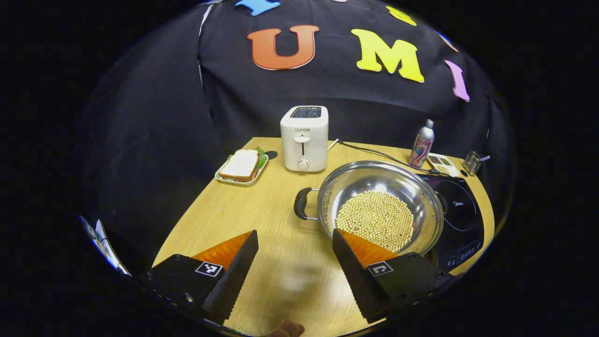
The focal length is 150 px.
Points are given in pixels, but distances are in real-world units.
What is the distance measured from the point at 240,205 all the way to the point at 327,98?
54.8 centimetres

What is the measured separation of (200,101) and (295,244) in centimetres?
75.0

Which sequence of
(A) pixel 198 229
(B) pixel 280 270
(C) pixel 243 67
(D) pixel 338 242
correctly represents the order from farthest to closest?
(C) pixel 243 67, (A) pixel 198 229, (B) pixel 280 270, (D) pixel 338 242

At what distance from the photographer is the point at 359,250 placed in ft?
0.335

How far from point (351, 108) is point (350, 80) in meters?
0.144

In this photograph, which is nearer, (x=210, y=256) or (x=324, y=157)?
(x=210, y=256)

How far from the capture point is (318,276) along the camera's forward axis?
0.617 ft

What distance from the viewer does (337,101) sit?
0.545m

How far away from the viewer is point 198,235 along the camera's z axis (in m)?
0.243

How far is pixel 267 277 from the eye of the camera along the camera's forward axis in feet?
0.612

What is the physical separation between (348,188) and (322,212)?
116mm

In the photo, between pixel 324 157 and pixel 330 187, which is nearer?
pixel 330 187

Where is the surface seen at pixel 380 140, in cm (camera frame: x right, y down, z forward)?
(38.0, -16.3, 61.6)

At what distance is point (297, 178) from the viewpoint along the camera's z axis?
39.2 cm

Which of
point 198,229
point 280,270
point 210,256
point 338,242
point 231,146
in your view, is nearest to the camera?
point 210,256

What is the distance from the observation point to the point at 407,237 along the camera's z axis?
0.212m

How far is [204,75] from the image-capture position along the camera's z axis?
18.25 inches

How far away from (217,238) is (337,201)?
26.6 centimetres

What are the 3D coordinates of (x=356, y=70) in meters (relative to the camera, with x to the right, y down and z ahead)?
(0.234, -0.462, 0.443)

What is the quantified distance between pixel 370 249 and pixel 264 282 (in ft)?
0.644

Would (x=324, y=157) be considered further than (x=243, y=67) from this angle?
No

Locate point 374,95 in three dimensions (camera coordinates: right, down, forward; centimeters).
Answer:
(31.6, -36.0, 49.7)

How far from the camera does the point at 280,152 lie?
1.641 feet
